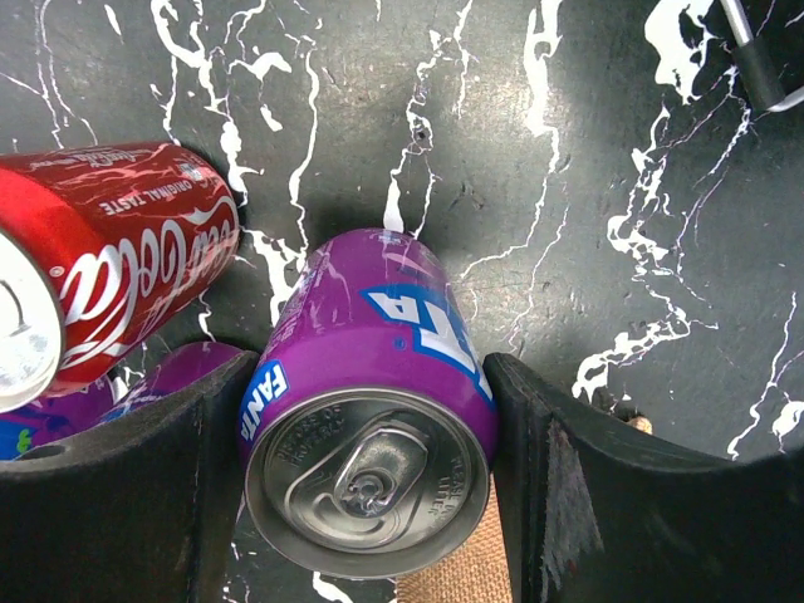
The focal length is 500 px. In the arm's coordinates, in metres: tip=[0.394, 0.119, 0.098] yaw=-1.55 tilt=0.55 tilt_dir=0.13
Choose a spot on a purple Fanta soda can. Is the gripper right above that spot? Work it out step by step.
Purple Fanta soda can: pixel (367, 427)
Where the gripper would land: (376, 361)
Gap right in the picture ≈ 0.002 m
Gap up in the picture ≈ 0.007 m (measured in the arm's xy plane; from this camera angle, the point appears below the landing spot)
Picture right, in the arm's axes = (cos(yaw), sin(yaw)) = (cos(-1.55), sin(-1.55)) = (0.021, -1.000)
Picture up, in the arm's axes = (-sin(yaw), cos(yaw)) = (1.000, 0.021)
Move = gap right × picture right + gap up × picture up = 0.002 × (0.021, -1.000) + 0.007 × (1.000, 0.021) = (0.007, -0.002) m
Goal = tip + move = (0.394, 0.119) + (0.007, -0.002) = (0.401, 0.117) m
Length of the move = √(0.007² + (-0.002)²) = 0.007 m
Lined up (within 0.02 m)? 0.007 < 0.02, so yes
